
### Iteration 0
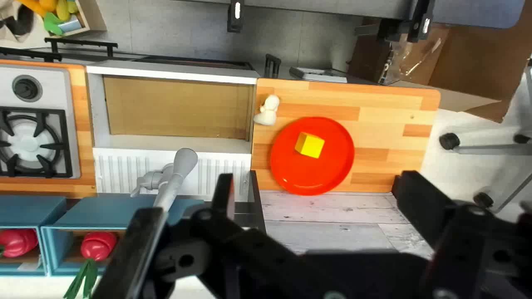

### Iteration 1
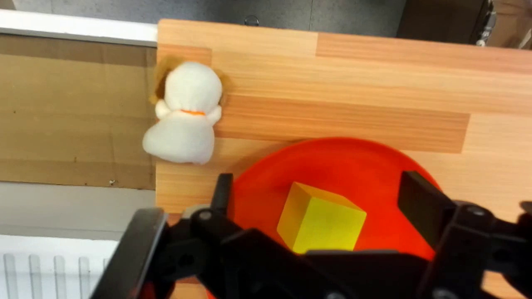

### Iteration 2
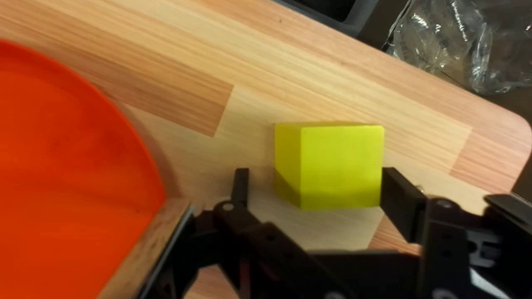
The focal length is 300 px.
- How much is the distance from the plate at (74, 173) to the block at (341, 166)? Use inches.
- 5.7 inches.
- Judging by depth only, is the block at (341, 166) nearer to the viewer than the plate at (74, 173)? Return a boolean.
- True
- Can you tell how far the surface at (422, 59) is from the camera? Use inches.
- 30.4 inches.
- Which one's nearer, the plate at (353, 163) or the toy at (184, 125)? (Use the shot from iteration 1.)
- The toy.
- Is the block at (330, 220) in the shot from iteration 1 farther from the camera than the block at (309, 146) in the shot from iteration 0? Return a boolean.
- False
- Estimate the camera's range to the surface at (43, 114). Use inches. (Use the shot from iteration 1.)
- 12.2 inches.
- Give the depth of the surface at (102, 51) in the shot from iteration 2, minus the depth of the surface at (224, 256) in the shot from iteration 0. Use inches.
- 2.8 inches.
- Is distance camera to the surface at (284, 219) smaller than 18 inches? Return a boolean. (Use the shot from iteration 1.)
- True
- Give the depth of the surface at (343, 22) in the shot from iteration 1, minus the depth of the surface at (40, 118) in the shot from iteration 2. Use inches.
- 24.0 inches.
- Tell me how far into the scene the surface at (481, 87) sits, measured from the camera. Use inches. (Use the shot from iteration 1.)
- 9.5 inches.
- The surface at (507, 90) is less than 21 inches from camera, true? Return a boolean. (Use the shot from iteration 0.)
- False
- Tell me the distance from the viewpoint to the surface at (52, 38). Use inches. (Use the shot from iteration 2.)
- 6.4 inches.
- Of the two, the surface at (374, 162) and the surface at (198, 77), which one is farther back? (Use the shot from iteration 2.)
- The surface at (198, 77).
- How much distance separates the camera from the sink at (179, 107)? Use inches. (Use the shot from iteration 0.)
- 27.9 inches.
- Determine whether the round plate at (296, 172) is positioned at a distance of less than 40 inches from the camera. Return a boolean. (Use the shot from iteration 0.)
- True
